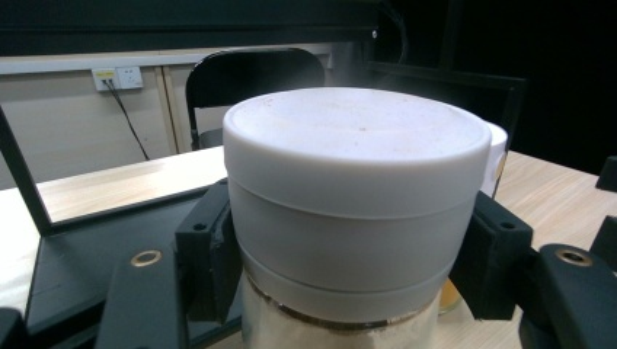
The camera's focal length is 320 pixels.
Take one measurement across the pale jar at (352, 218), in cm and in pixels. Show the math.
Actual size ≈ 5.2 cm
Opposite edges: (233, 218), (469, 218)
Size in the image = 469 - 233 = 236 px
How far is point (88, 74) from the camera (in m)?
1.24
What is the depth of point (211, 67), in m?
0.93
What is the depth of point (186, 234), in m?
0.07
